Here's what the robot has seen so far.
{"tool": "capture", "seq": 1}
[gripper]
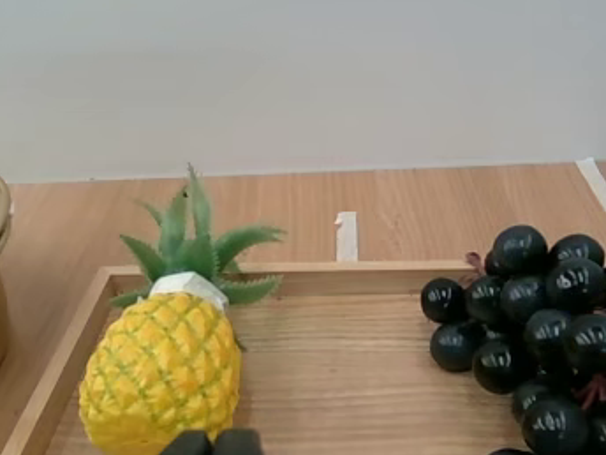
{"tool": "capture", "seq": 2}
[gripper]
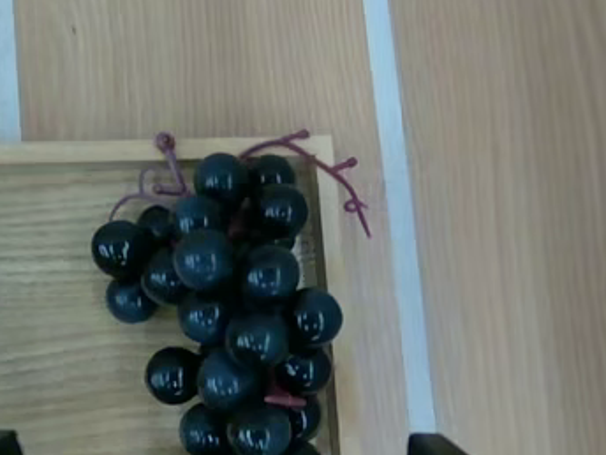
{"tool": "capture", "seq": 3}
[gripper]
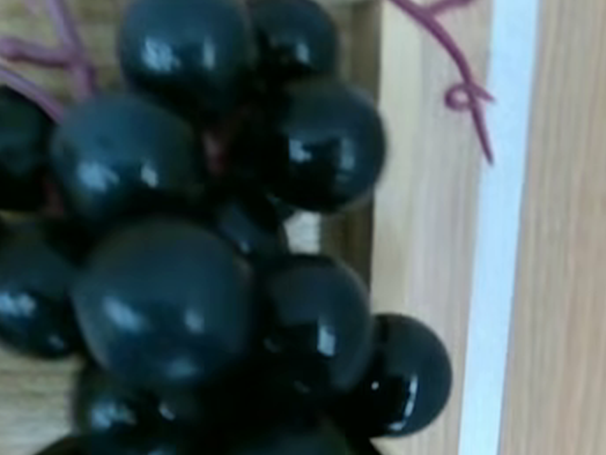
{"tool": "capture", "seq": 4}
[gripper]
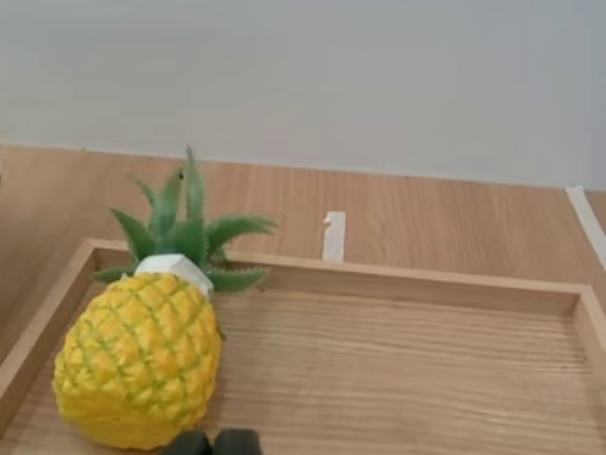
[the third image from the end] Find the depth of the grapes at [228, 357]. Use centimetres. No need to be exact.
about 23 cm
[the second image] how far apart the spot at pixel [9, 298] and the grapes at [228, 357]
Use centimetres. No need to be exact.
about 10 cm
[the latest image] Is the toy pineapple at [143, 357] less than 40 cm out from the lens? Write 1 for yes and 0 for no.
1
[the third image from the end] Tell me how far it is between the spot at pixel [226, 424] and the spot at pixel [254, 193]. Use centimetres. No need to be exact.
about 8 cm
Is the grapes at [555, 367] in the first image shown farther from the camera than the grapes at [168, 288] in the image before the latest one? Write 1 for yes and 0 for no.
1
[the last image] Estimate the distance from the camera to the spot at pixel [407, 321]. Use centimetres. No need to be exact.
about 34 cm
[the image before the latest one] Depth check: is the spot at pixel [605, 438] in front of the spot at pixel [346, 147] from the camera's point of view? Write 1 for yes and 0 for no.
0
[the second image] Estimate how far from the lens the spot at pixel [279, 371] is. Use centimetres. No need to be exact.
about 24 cm
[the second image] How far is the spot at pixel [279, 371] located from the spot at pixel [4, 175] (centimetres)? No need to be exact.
about 13 cm
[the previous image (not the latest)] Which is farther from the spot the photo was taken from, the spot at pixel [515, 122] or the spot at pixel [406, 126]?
the spot at pixel [515, 122]
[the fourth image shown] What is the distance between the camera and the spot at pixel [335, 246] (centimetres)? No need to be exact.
about 41 cm
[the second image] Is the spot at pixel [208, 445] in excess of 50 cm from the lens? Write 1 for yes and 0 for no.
0
